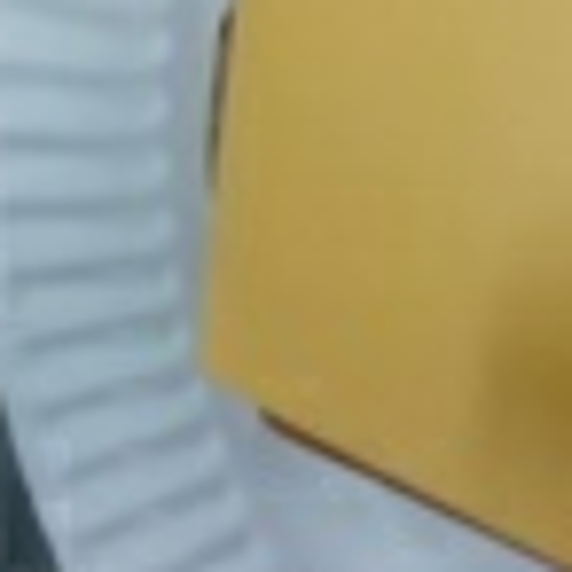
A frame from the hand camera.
### Would the point at (450, 246) be more than 8 centimetres from the camera in this shot? Write 1 for yes and 0 for no.
1

### What distance is the point at (184, 348) from the camera at? Tell me briefly.
Roughly 15.8 centimetres from the viewpoint.

### The point at (90, 333) is how far from the camera? Tell me briefly.
Estimated at 16.1 centimetres.

